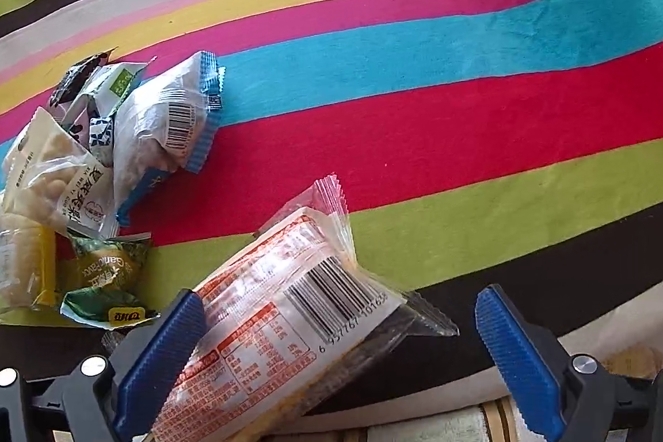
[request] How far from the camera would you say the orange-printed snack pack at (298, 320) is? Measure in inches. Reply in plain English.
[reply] Seen from the camera, the orange-printed snack pack at (298, 320) lies at a depth of 4.3 in.
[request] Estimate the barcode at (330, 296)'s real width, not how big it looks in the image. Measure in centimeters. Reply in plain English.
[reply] The barcode at (330, 296) has a width of 2.1 cm.
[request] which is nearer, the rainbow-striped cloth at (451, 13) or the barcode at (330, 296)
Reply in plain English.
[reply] Checking the rainbow-striped cloth at (451, 13) against the barcode at (330, 296), the one with less depth is the barcode.
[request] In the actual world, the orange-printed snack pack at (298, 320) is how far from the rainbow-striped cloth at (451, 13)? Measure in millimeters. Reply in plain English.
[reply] In the real scene, the orange-printed snack pack at (298, 320) and the rainbow-striped cloth at (451, 13) are separated by 234 mm, point to point.
